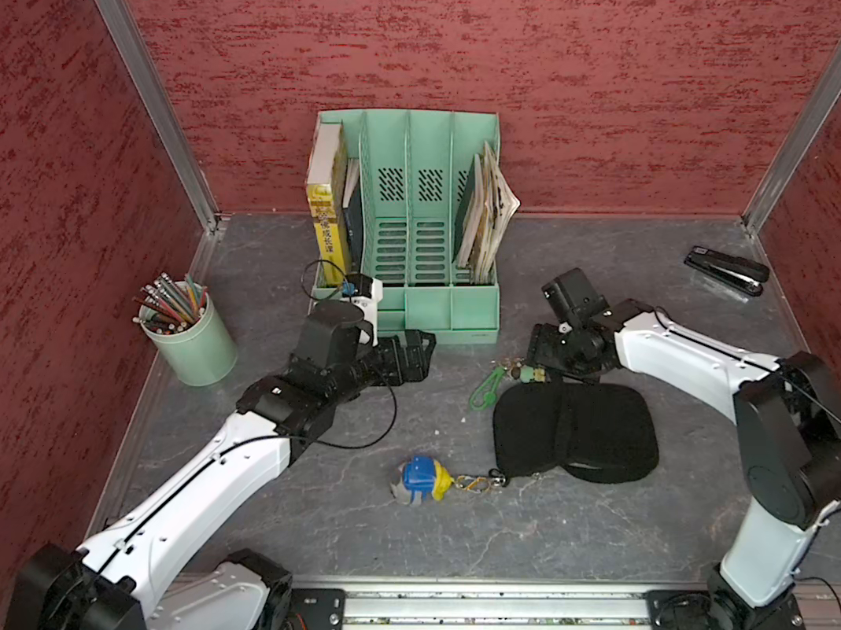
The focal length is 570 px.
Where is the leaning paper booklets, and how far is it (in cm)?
(494, 205), 94.9 cm
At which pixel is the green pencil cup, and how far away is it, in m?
(186, 331), 0.860 m
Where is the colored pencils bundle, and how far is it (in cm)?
(166, 306), 91.0 cm
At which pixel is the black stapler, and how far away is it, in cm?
(751, 276), 109.1 cm
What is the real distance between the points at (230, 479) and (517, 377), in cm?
56.6
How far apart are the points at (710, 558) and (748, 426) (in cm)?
42.6
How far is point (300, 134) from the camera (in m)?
1.08
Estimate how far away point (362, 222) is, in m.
1.05
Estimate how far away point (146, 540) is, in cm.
43.9
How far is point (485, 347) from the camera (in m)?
1.03
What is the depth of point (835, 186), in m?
1.01
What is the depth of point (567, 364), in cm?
83.0
